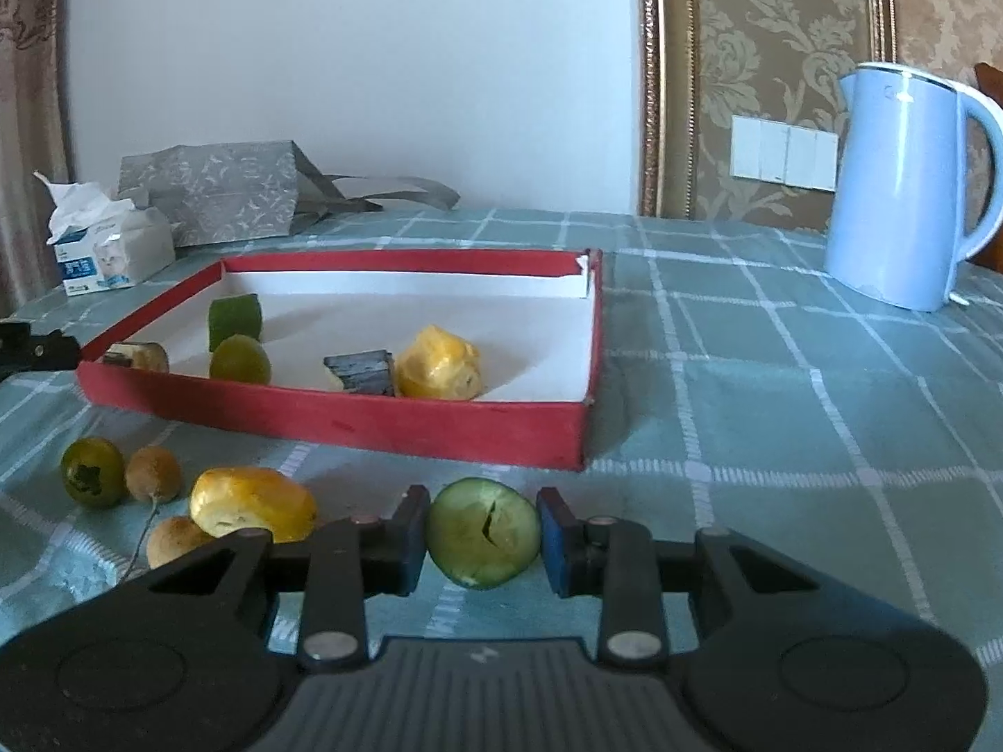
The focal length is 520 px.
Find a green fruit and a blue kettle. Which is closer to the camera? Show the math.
Green fruit: pixel (484, 531), depth ≈ 12.4 cm
Blue kettle: pixel (897, 245), depth ≈ 35.9 cm
Compare the depths: 12.4 < 35.9
Answer: green fruit
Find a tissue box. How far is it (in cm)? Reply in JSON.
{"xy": [125, 249], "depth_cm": 46.0}
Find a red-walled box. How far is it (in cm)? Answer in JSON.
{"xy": [530, 308], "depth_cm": 35.3}
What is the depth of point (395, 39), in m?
0.71
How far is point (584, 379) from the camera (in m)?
0.27
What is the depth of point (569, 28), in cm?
66.0
